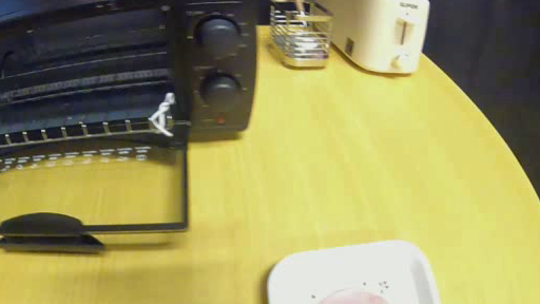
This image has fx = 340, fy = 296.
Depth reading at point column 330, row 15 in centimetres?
55.4

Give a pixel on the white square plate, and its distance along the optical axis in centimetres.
column 408, row 272, 29.6 cm

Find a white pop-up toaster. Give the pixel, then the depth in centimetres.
column 371, row 15, 48.7 cm

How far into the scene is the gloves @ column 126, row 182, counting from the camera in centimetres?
not in frame

